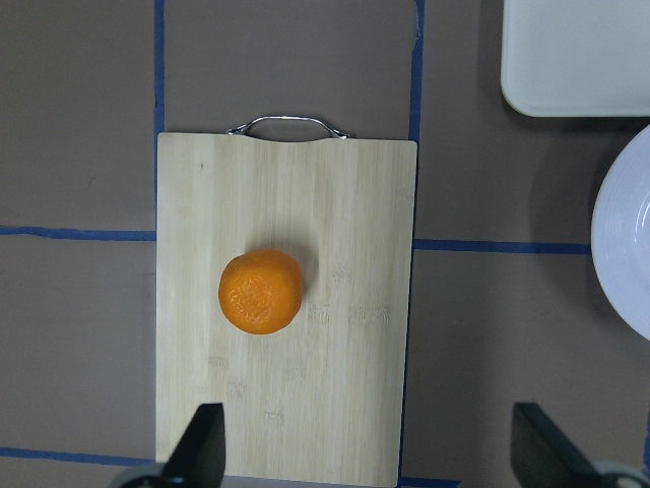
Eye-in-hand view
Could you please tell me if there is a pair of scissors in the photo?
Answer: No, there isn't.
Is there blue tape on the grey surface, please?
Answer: Yes, there is.
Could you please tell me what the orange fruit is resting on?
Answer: The orange fruit is on a wooden cutting board.
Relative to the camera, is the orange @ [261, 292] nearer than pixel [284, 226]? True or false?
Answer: True
